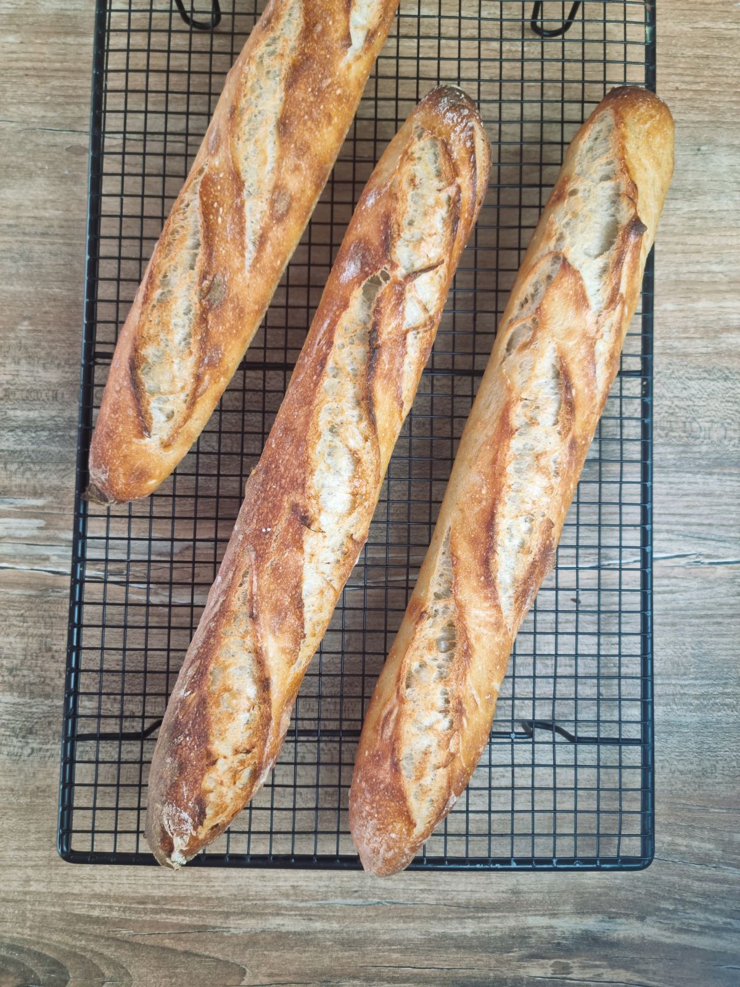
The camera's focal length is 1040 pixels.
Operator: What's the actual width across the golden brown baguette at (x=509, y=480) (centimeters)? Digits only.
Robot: 5.2
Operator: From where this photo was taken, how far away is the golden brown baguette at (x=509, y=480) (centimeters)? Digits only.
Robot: 45.8
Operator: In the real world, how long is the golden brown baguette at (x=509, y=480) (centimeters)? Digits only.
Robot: 36.5
